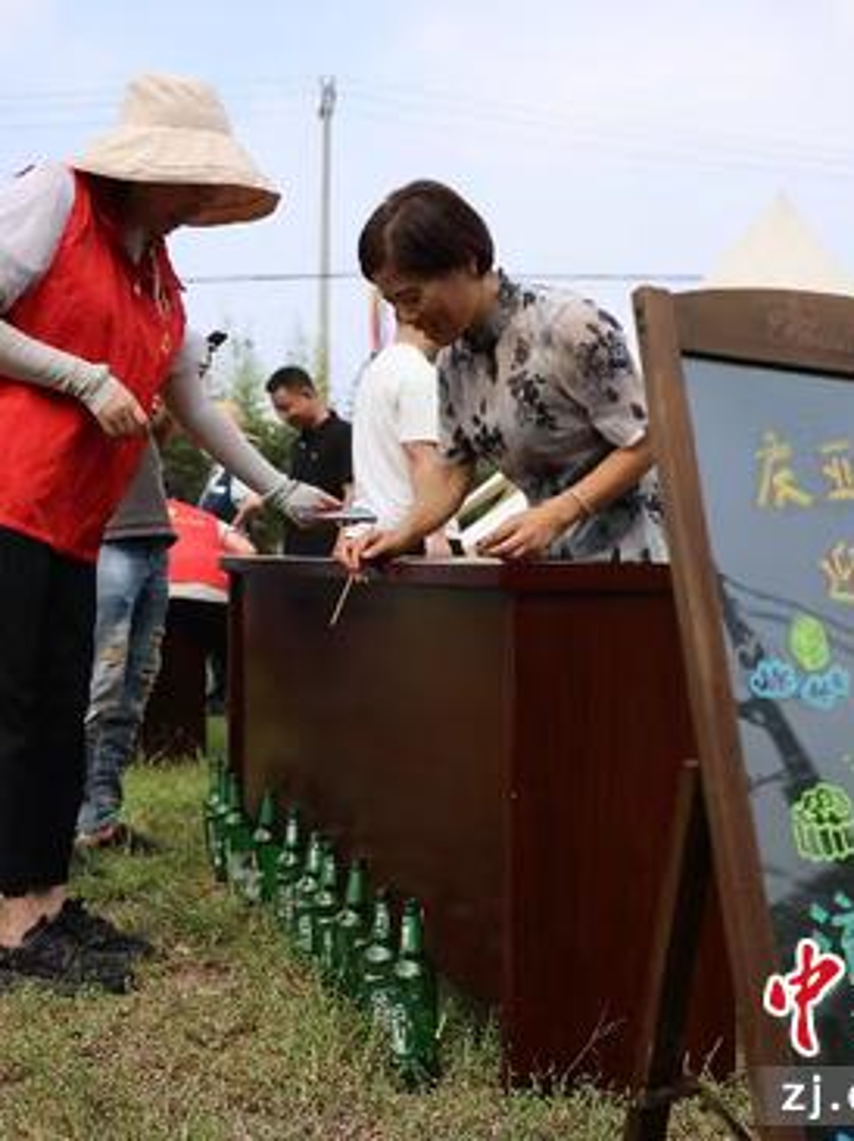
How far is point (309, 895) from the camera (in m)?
3.014
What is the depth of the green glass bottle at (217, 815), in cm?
386.8
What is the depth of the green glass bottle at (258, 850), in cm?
355.5
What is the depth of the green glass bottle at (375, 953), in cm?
249.2
